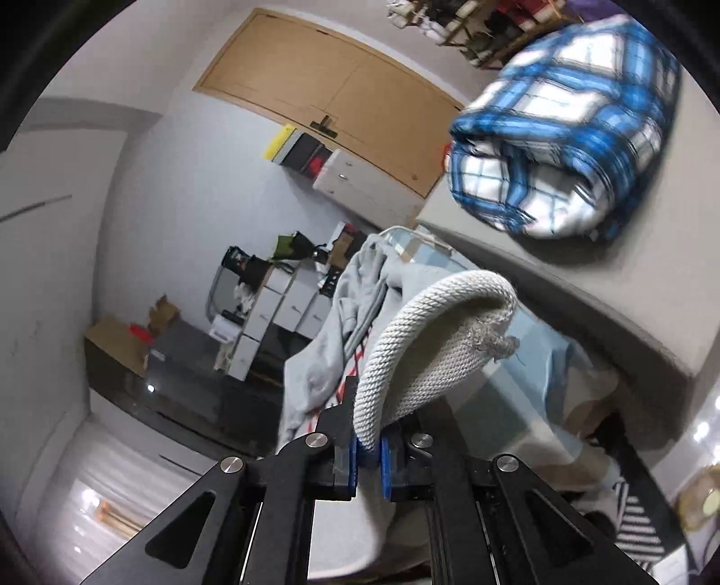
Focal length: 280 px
(1) Locate the folded plaid cloth with one point.
Solution: (562, 130)
(2) Could you estimate how far pixel (140, 225) is from the camera? Use a full sentence.
Solution: The camera is separated from pixel (140, 225) by 5.3 ft.
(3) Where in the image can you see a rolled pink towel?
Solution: The camera can't see the rolled pink towel from here.
